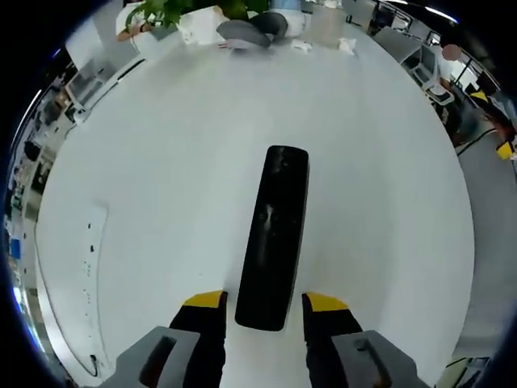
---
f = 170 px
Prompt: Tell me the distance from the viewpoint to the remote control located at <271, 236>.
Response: 4.5 inches.

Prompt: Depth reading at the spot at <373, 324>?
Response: 4.3 inches.

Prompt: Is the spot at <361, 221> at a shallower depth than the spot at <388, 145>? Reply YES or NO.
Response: YES.

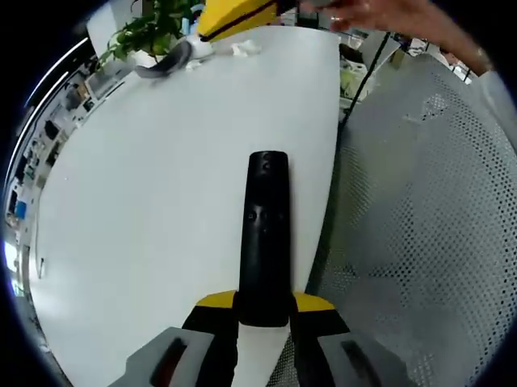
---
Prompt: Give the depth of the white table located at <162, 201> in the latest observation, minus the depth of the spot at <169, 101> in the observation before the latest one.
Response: -1.4 inches.

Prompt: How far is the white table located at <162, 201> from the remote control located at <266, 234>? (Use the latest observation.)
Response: 4.8 inches.

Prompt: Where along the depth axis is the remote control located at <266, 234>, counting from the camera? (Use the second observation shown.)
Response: 4.5 inches.

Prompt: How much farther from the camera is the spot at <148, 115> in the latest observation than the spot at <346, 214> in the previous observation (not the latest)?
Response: 3.5 inches.

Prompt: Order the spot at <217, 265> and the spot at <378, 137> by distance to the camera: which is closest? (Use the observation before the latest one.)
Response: The spot at <217, 265>.

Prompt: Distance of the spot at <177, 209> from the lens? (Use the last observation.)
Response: 6.0 inches.

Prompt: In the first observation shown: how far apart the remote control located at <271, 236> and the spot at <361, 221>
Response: 3.4 inches.

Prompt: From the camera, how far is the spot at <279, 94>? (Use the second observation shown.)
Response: 8.6 inches.

